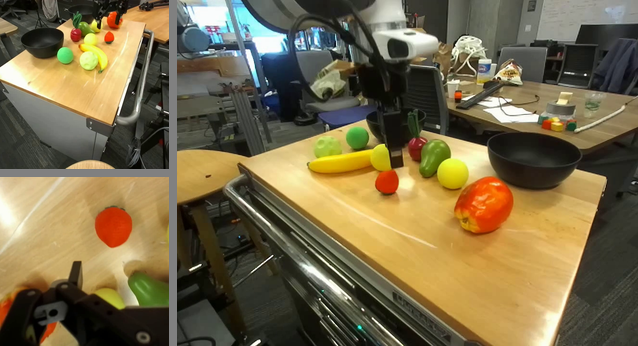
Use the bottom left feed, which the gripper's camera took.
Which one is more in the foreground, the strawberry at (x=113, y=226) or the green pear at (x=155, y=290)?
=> The strawberry
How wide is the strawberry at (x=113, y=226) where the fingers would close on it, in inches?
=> 1.7 inches
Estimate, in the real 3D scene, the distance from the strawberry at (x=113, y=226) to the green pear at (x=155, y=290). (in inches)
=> 4.5 inches
